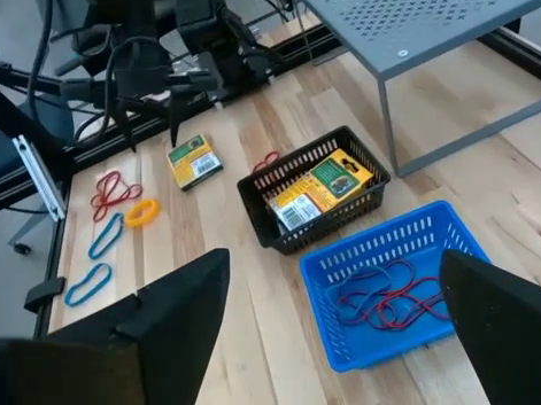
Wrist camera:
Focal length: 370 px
Q1. Should the camera pan left to bring the blue bin at column 393, row 291 to the centre of the shot?
A1. no

Q2. Would the blue bin at column 393, row 291 sit on the left once the photo is rotated through 180 degrees?
A2. yes

